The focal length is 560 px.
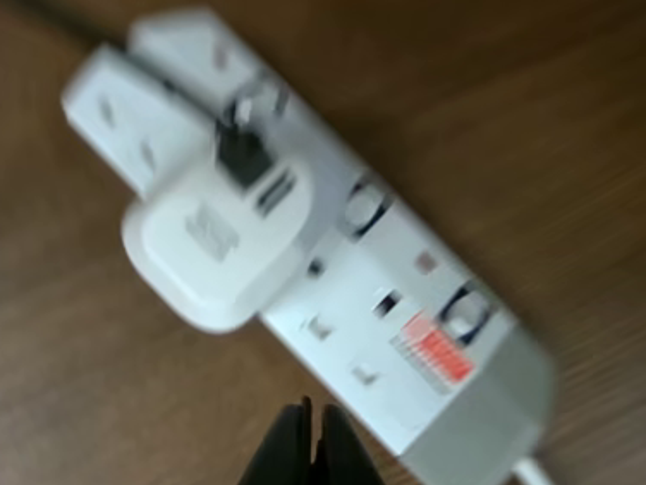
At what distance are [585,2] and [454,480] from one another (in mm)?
206

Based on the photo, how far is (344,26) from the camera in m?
0.235

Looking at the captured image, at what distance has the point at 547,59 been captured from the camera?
239mm

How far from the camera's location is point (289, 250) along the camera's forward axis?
0.168 meters

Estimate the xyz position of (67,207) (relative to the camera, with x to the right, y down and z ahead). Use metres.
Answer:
(-0.102, -0.014, 0.219)

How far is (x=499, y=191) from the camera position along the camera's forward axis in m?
0.232

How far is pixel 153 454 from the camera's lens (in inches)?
8.34

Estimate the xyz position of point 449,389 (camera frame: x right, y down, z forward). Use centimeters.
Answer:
(4.4, 5.1, 19.6)

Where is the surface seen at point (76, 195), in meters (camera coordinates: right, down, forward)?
(-0.099, -0.019, 0.220)

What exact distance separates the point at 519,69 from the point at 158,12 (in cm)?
15.5

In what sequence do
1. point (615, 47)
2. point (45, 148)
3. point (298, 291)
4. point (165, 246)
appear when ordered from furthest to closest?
point (615, 47) > point (45, 148) > point (298, 291) > point (165, 246)

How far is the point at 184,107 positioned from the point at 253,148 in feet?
0.157

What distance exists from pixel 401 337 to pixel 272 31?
0.448ft

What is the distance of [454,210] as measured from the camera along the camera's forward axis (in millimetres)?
230

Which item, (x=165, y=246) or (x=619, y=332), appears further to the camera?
(x=619, y=332)

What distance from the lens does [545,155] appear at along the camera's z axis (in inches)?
9.25

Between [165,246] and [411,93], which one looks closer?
[165,246]

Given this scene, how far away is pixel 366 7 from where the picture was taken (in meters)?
0.236

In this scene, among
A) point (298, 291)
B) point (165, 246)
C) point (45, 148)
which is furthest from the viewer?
point (45, 148)

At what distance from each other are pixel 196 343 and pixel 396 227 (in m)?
0.089

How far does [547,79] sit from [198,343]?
0.182 metres

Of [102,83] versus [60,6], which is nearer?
[102,83]

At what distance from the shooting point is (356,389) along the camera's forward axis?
19.6cm
